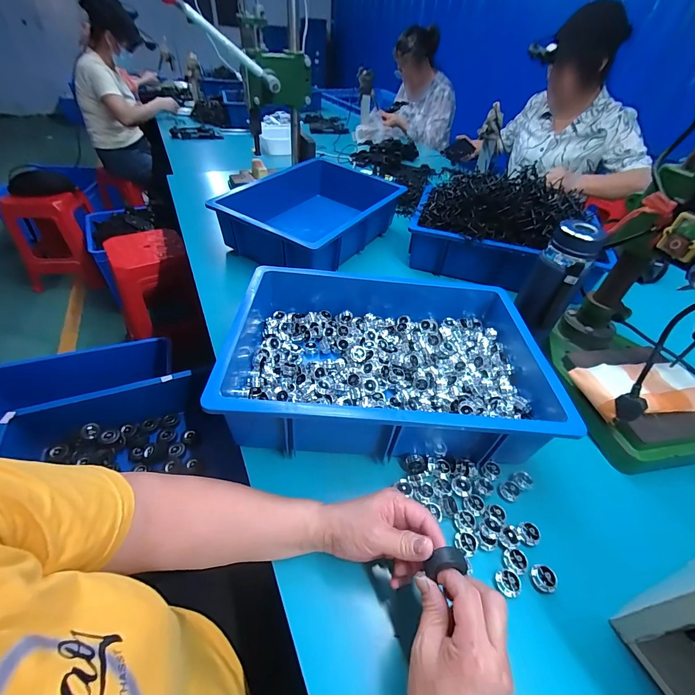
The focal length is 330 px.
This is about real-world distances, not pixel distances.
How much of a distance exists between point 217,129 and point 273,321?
2.328 metres

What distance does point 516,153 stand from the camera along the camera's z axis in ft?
5.010

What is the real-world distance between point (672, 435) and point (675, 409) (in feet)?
0.168

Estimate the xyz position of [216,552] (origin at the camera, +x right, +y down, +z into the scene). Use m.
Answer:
(-0.131, 0.205, 0.334)

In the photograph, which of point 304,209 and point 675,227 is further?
point 304,209

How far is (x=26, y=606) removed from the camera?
0.586 ft

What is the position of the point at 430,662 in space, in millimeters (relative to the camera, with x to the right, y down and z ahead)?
(65, 246, 261)

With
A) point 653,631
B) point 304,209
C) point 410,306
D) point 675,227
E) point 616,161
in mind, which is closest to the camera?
point 653,631

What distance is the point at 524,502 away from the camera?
1.439 feet

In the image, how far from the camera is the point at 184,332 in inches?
65.38

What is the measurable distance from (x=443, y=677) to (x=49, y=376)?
62.95 inches

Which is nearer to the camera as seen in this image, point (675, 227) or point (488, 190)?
point (675, 227)

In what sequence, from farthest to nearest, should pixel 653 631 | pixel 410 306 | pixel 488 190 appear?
pixel 488 190
pixel 410 306
pixel 653 631

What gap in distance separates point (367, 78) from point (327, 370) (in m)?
2.275

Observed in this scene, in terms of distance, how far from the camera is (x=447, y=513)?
15.95 inches

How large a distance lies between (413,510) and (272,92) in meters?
1.320

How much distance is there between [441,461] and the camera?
45.1 cm

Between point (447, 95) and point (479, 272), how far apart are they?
188.6 cm

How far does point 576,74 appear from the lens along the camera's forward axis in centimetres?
133.2

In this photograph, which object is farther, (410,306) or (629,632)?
(410,306)

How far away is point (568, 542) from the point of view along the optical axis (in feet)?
1.368

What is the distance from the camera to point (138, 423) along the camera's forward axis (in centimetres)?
75.5

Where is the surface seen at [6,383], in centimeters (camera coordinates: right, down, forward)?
(-127.0, 13.4, 124.2)
